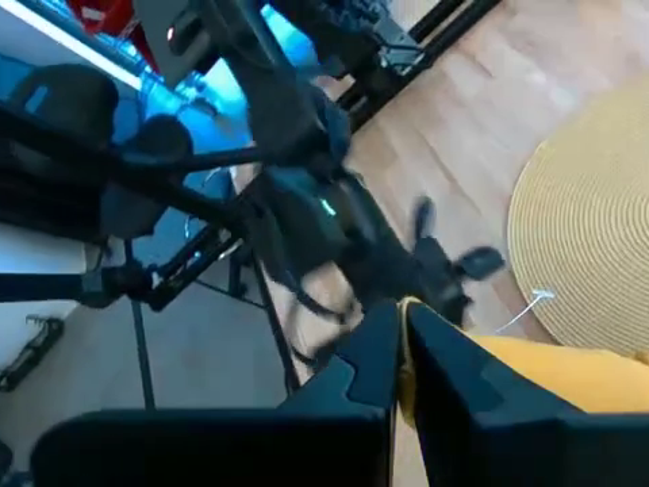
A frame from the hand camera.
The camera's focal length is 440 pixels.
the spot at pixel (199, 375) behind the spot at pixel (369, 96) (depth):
1.22 m
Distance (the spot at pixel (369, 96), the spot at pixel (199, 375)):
1.59 m
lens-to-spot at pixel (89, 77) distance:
1.64 m
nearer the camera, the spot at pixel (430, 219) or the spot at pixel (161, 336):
The spot at pixel (430, 219)
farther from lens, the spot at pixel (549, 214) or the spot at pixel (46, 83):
The spot at pixel (46, 83)
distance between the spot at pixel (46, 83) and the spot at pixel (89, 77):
0.14 m
